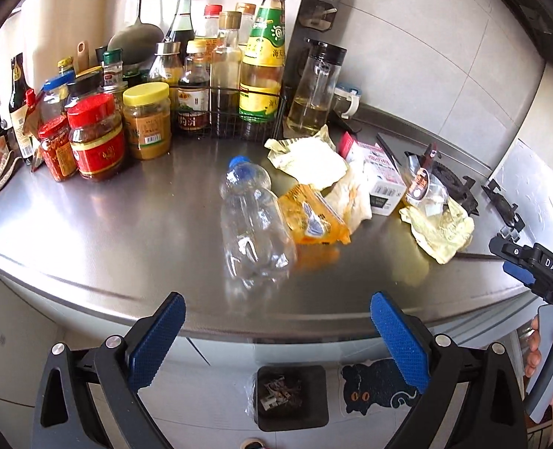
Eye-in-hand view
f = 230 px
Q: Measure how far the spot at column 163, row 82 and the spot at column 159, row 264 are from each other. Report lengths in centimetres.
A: About 27 cm
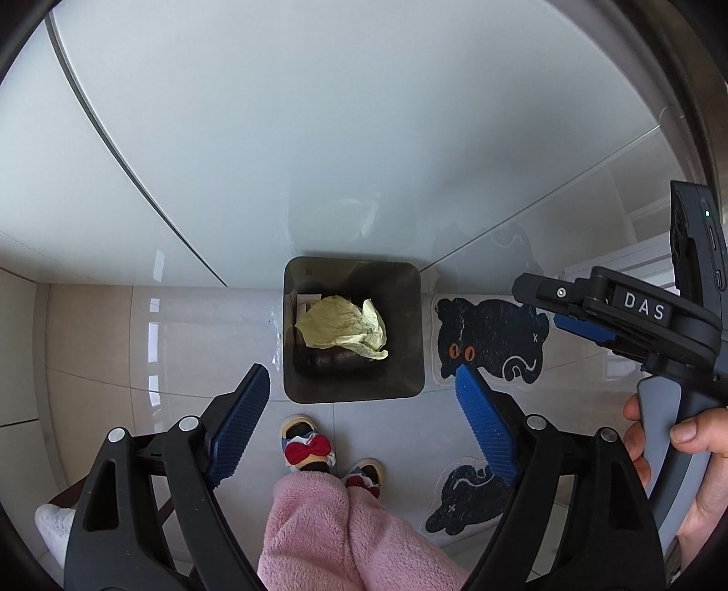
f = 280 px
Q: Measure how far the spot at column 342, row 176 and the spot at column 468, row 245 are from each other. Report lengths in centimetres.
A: About 23 cm
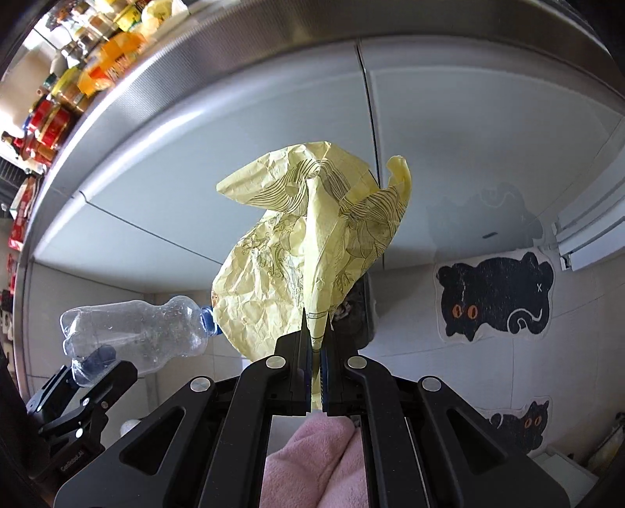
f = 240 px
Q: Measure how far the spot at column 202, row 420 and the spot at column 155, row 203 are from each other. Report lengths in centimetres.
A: About 30 cm
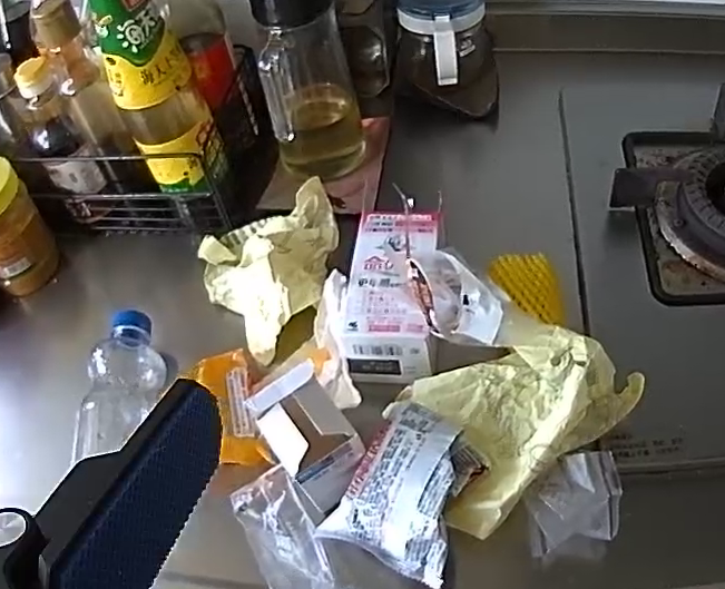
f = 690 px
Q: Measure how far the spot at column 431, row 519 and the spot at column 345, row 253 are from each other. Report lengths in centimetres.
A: About 25 cm
